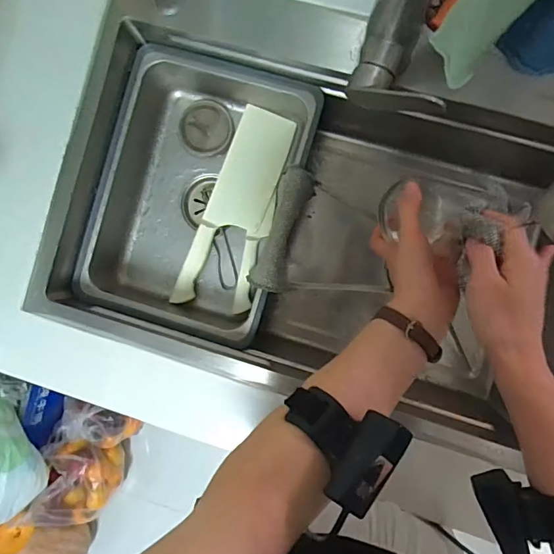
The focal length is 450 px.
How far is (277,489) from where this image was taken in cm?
32.7

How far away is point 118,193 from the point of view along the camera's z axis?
657mm

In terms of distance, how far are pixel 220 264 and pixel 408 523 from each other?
16.42 inches

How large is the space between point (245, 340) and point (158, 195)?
27.3 cm

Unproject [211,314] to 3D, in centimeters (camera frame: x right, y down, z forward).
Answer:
(-9.8, 5.5, 67.2)

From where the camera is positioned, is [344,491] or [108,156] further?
[108,156]

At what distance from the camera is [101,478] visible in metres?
1.393

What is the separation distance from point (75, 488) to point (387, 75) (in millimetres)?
1423

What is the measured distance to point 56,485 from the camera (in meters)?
1.255

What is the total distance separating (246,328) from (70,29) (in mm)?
493

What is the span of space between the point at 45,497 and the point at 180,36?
1.284m

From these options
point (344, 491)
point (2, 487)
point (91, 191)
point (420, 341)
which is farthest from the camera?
point (2, 487)

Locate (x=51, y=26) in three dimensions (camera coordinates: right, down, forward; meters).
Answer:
(-0.311, -0.345, 0.622)

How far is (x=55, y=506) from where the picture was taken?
135.6 cm

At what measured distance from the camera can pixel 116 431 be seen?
1.413 meters

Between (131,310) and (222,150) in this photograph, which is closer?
(131,310)

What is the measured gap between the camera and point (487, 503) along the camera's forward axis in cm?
37.2

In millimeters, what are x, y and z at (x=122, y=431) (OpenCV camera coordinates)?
(-489, 489, 1428)

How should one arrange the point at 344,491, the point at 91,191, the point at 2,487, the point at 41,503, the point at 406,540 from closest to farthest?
1. the point at 344,491
2. the point at 406,540
3. the point at 91,191
4. the point at 2,487
5. the point at 41,503

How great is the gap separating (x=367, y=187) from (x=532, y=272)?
414mm

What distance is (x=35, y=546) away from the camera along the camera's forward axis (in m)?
1.334

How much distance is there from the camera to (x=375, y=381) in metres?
0.364

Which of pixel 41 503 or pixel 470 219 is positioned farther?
pixel 41 503
